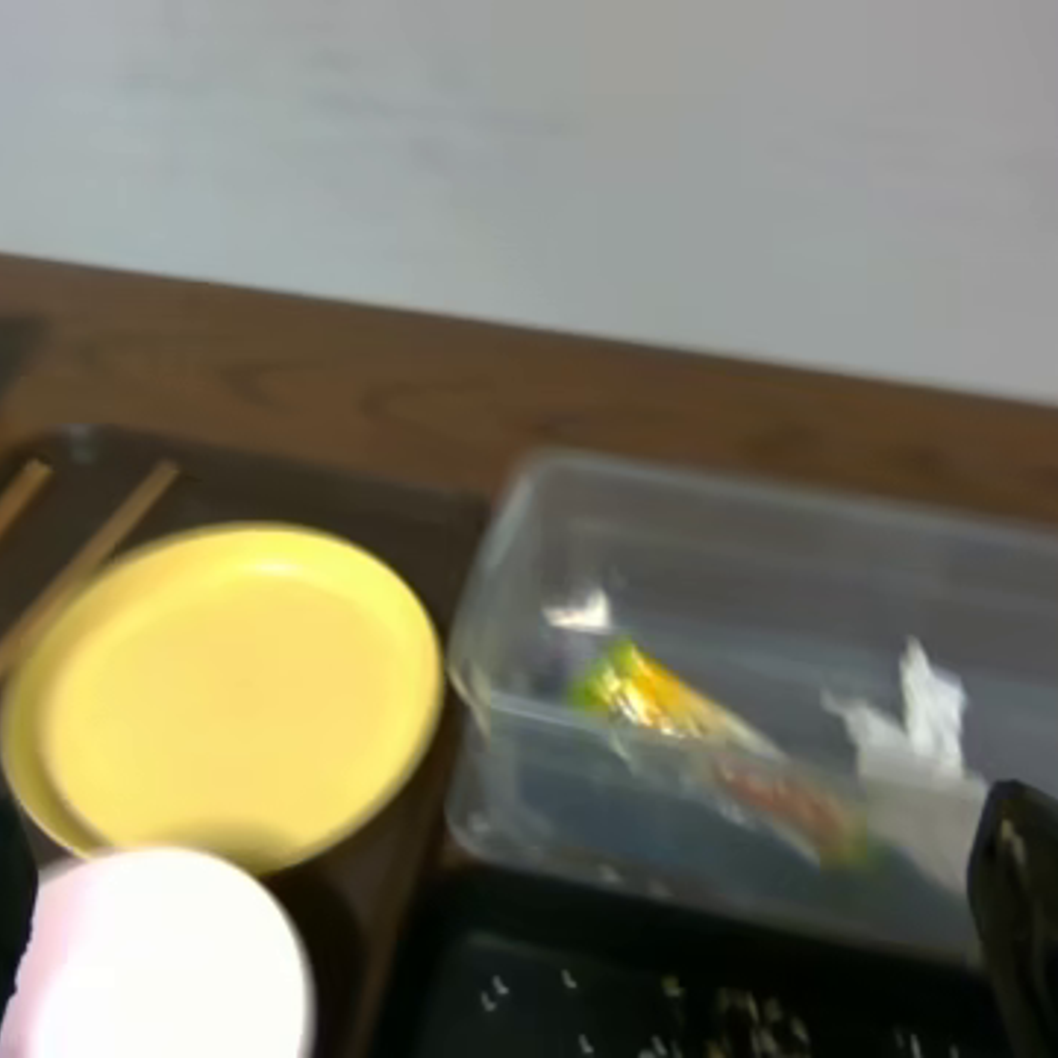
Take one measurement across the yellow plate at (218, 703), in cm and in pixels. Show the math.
Real size ~ 18.5 cm
Edge pixels: (14, 673), (435, 714)
Apparent size = sqrt((435 - 14)**2 + (714 - 673)**2) = 423 px
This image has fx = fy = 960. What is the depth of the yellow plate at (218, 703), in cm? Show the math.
Depth = focal length * real size / apparent size = 960 * 18.5 / 423 = 42.0 cm
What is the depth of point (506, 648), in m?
0.349
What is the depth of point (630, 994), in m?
0.337
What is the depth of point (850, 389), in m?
0.601
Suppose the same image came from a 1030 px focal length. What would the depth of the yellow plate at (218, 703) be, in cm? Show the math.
Depth = focal length * real size / apparent size = 1030 * 18.5 / 423 = 45.0 cm
